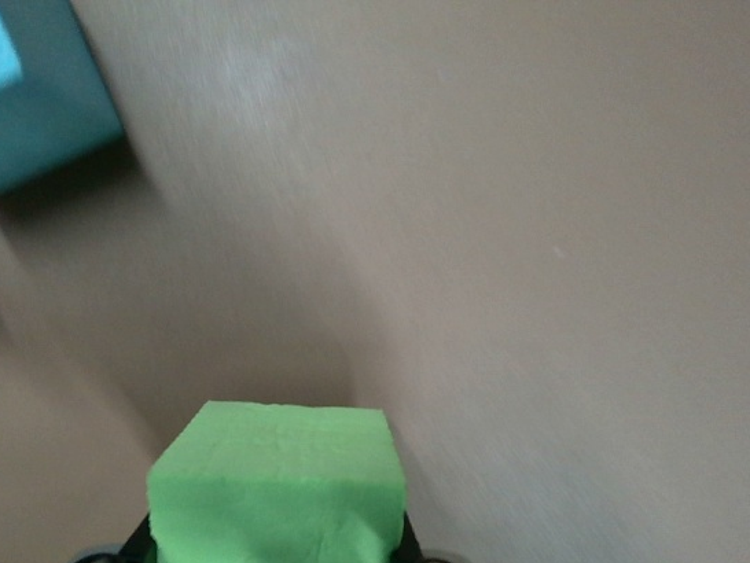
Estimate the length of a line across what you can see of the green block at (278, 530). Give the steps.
Physical size ≈ 5.7 cm
Edges: (153, 530), (401, 530)
Size in the image = 401 - 153 = 248 px
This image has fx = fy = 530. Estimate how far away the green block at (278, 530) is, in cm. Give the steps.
Depth = focal length · physical size / size in the image = 530 · 5.7 / 248 = 12.2 cm
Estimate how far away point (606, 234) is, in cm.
18.3
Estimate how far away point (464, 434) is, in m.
0.20
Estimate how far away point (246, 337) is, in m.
0.20
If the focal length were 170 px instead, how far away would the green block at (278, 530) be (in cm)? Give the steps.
Depth = focal length · physical size / size in the image = 170 · 5.7 / 248 = 3.9 cm
